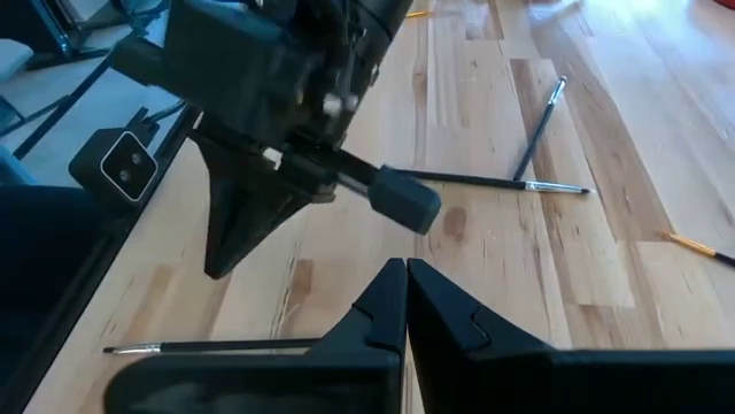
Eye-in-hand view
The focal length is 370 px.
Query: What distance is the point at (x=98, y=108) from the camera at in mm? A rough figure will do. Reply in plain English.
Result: It's 1635 mm away.
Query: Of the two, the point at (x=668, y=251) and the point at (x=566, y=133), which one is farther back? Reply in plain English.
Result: It would be the point at (x=566, y=133).
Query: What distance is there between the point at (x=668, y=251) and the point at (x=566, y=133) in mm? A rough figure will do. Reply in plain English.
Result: About 125 mm.
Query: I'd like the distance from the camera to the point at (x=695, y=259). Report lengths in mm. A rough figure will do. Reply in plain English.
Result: Looks like 246 mm.
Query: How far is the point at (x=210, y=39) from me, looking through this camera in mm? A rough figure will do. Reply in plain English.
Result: 128 mm from the camera.
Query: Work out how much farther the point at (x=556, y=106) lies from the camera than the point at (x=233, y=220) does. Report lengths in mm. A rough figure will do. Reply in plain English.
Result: 153 mm, approximately.
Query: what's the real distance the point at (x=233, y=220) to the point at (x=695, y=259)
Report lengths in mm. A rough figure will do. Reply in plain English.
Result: Roughly 294 mm.
